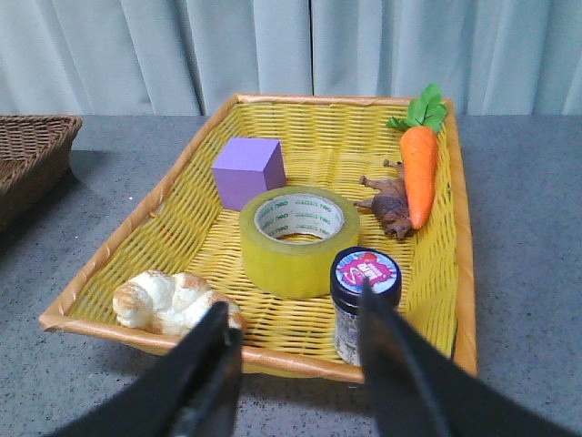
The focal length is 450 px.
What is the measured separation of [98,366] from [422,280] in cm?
27.3

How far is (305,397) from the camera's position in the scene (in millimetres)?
324

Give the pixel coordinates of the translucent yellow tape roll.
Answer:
(293, 238)

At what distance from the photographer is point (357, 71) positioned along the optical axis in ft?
2.292

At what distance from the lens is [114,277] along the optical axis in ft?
1.219

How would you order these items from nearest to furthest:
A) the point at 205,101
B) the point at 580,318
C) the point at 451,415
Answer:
the point at 451,415, the point at 580,318, the point at 205,101

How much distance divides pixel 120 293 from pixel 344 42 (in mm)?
512

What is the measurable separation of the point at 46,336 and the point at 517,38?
2.213ft

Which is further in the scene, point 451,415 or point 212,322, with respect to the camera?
point 212,322

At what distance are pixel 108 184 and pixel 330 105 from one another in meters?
0.308

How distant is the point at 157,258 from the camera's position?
41.8 centimetres

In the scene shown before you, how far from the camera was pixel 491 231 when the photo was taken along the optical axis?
0.465m

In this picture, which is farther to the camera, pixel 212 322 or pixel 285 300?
pixel 285 300

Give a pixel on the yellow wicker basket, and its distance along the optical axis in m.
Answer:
[460, 274], 0.329 m

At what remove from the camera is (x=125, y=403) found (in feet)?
0.233

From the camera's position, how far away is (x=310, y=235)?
1.539 ft

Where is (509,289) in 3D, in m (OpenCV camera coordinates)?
(0.196, 0.072, 0.399)

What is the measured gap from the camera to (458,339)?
0.951 ft

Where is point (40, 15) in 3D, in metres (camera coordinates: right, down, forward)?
(-0.393, -0.304, 0.716)
